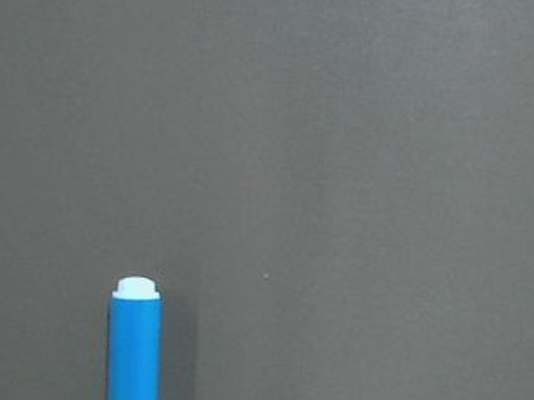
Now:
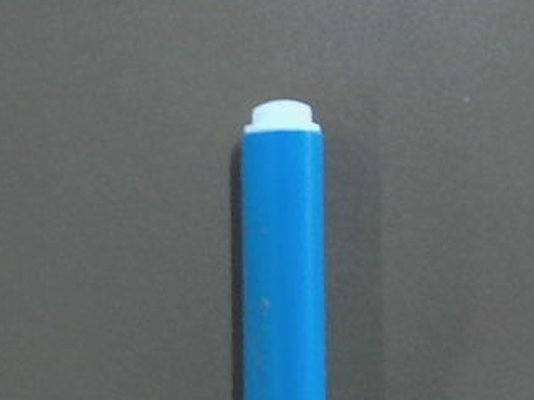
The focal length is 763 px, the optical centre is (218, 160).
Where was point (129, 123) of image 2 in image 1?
[62, 285]
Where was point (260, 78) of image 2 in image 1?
[145, 259]
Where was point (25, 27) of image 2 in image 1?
[0, 222]
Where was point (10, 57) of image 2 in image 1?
out of view
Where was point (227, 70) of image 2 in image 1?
[125, 253]
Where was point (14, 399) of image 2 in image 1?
out of view
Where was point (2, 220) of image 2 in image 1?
out of view
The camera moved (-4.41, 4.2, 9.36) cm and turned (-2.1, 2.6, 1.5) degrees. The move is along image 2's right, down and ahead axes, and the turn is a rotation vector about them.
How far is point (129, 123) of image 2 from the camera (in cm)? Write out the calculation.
Match in image 1: (62, 285)
Lens distortion: small
With the camera's turn undone = (62, 285) rotated by (2.1, -2.6, -1.5) degrees = (30, 262)
Parallax in y = 262 - 123 = 139 px
Pixels from centre = 262 - 160 = 102 px
Depth = (focal length * move down - pixels from centre * move ahead) / parallax = (763 * 4.2 - 102 * 9.36) / 139 = (3204.6 - 954.72) / 139 = 2249.88 / 139 = 16.2 cm
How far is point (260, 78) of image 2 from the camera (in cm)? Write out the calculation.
Match in image 1: (145, 259)
Lens distortion: small
With the camera's turn undone = (145, 259) rotated by (2.1, -2.6, -1.5) degrees = (113, 233)
Parallax in y = 233 - 78 = 155 px
Pixels from centre = 233 - 160 = 73 px
Depth = (focal length * move down - pixels from centre * move ahead) / parallax = (763 * 4.2 - 73 * 9.36) / 155 = (3204.6 - 683.28) / 155 = 2521.32 / 155 = 16.3 cm
